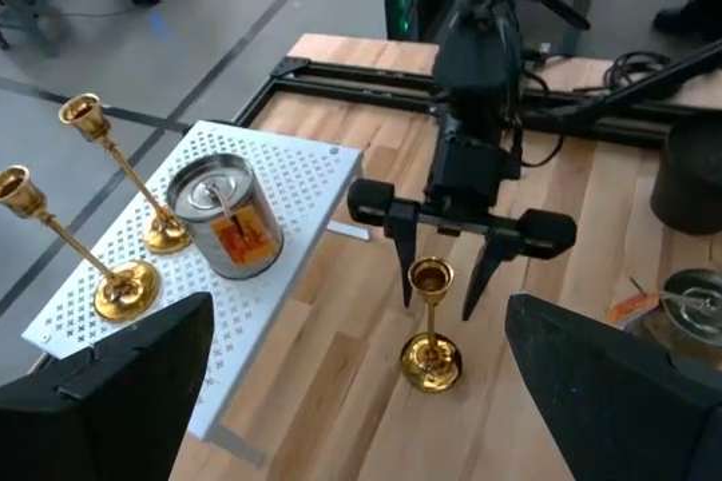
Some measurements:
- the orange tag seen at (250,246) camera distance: 0.349 meters.
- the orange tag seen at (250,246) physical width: 0.035 meters.
